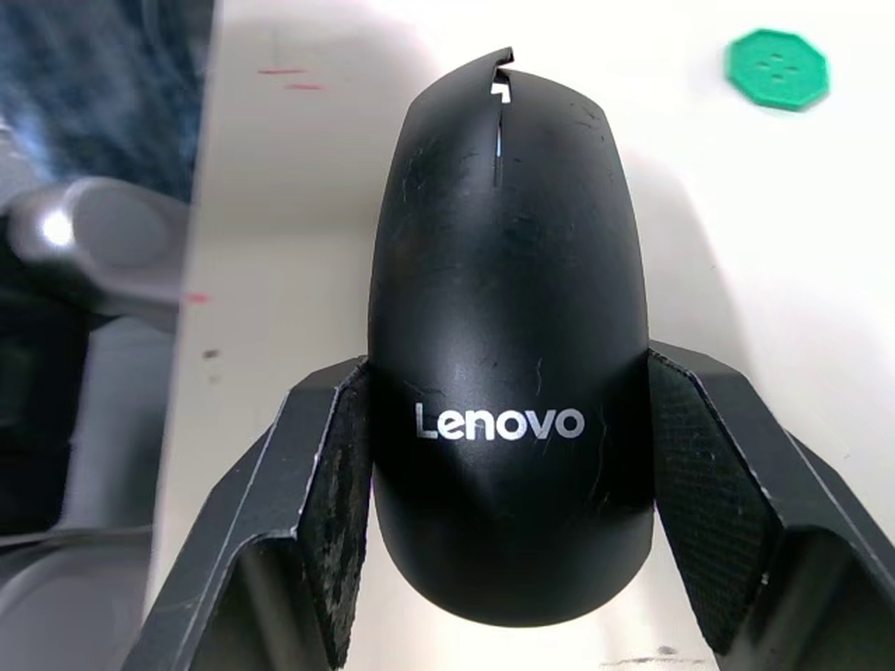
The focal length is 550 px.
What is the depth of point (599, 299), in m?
0.088
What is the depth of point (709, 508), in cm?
6.7
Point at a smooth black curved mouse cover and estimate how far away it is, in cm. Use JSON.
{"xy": [511, 436], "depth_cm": 7.9}
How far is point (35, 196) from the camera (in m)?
0.345
